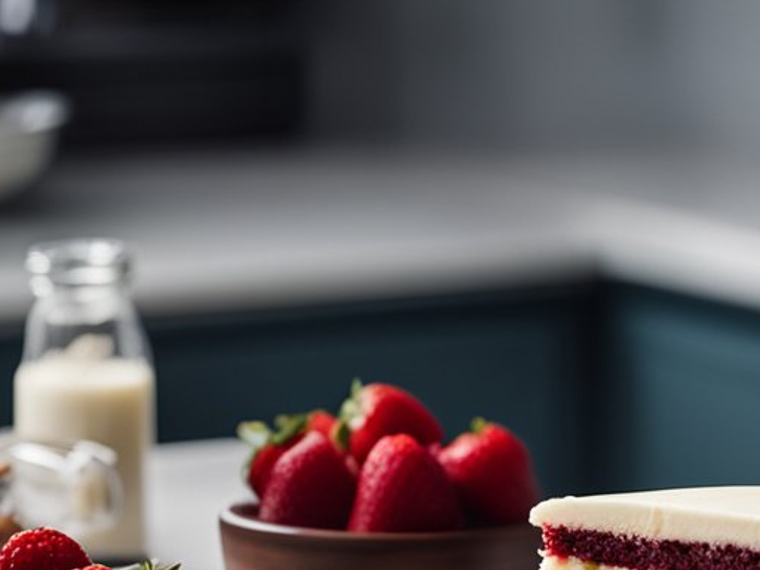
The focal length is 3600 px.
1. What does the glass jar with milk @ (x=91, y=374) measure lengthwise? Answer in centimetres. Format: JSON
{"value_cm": 11}
